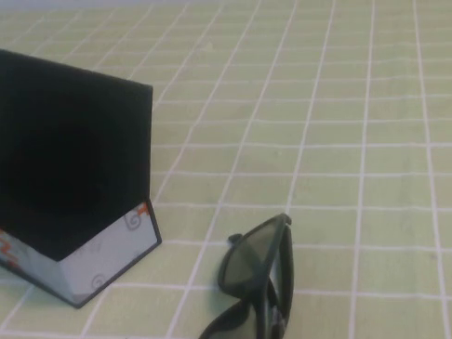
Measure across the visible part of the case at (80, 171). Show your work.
Physical span ≈ 14.3 cm
Edge pixels: (80, 69), (80, 306)
Apparent span = 306 − 69 = 237 px
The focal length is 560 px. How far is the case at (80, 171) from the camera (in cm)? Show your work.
Distance = focal length × physical span / apparent span = 560 × 14.3 / 237 = 33.8 cm
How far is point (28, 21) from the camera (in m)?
0.782
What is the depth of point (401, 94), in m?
0.529
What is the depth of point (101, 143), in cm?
34.1
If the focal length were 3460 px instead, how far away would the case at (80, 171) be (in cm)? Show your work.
Distance = focal length × physical span / apparent span = 3460 × 14.3 / 237 = 208.8 cm
